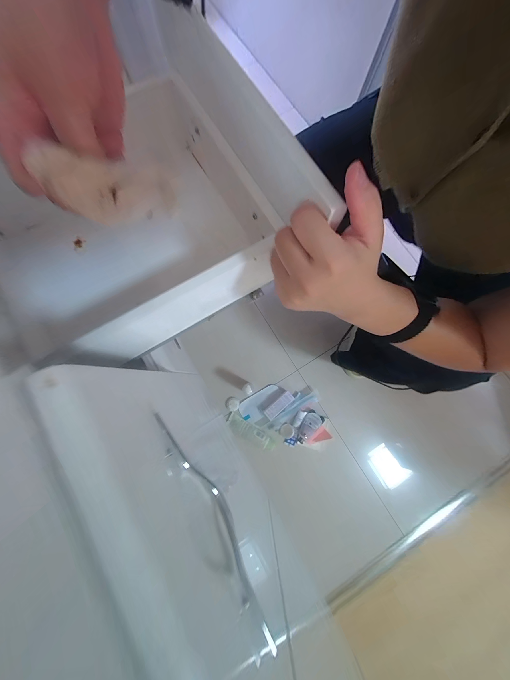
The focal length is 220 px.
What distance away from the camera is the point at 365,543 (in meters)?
0.69

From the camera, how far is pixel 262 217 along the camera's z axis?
0.751 ft

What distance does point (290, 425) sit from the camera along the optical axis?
0.68 metres

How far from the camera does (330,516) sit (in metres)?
0.85

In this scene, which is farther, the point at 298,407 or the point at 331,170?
the point at 298,407

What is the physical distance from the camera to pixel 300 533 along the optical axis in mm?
835

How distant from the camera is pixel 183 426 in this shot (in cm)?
65.8

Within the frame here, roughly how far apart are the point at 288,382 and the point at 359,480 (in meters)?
0.65

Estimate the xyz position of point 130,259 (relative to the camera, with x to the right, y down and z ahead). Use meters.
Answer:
(-0.161, -0.103, 0.286)

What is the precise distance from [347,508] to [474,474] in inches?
17.45

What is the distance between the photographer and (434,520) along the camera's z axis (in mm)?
637

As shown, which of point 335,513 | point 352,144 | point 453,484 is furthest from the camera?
point 335,513

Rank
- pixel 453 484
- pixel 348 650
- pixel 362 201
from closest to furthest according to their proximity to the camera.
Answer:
pixel 362 201
pixel 348 650
pixel 453 484

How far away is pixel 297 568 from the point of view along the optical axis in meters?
0.71

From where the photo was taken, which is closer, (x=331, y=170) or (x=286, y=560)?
(x=331, y=170)

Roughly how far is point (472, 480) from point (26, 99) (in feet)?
3.89

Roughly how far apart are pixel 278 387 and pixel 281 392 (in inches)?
0.67

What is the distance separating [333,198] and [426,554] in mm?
1128

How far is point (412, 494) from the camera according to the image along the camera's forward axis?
82.1 cm

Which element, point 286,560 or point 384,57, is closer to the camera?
point 384,57

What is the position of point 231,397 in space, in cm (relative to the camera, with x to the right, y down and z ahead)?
(-7.6, 18.2, 70.1)

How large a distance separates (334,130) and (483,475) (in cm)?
105.8

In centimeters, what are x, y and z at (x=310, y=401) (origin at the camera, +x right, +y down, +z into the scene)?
(17.5, 19.3, 69.3)
